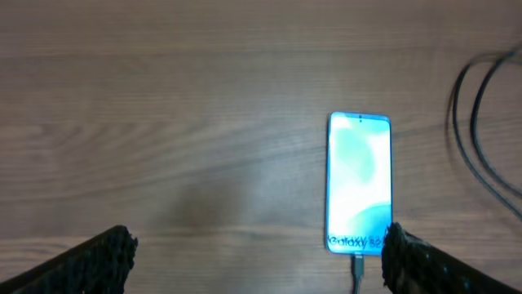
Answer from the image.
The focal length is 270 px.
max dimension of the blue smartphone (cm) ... 16.0
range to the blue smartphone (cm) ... 29.9
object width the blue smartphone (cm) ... 7.5
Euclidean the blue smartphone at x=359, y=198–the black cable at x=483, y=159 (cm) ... 16.9
